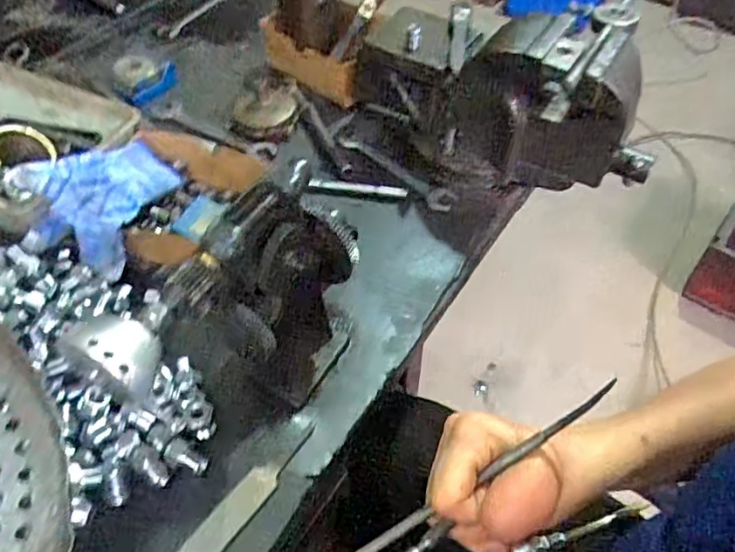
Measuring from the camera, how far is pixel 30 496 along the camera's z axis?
14.89 inches

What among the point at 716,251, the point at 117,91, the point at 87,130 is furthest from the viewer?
the point at 716,251

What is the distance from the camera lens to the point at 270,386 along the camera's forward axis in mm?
482

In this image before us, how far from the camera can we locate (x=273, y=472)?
17.29 inches

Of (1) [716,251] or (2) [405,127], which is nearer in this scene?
(2) [405,127]

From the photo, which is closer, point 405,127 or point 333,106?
point 405,127

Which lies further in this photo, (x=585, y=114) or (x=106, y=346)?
(x=585, y=114)

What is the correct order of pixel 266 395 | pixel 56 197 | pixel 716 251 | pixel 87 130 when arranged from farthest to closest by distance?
1. pixel 716 251
2. pixel 87 130
3. pixel 56 197
4. pixel 266 395

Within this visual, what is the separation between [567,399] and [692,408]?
89.1cm

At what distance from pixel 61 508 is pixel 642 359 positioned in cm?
120.6

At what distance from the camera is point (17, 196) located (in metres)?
0.581

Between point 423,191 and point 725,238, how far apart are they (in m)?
0.940

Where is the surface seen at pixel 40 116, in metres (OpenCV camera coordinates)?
(-0.374, -0.179, 0.702)

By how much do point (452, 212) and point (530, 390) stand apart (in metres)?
0.677

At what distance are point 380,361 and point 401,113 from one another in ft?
1.049

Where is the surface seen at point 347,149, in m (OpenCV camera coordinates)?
(-0.022, -0.146, 0.708)

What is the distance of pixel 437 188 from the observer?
66.3 cm

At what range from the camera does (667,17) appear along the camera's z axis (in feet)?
6.038

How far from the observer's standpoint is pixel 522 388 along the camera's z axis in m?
1.197

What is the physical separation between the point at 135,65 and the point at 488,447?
2.421ft

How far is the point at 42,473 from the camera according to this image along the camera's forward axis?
385 millimetres

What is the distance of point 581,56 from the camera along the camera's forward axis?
570mm

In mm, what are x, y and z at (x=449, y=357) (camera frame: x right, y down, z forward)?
(172, 173, 1202)
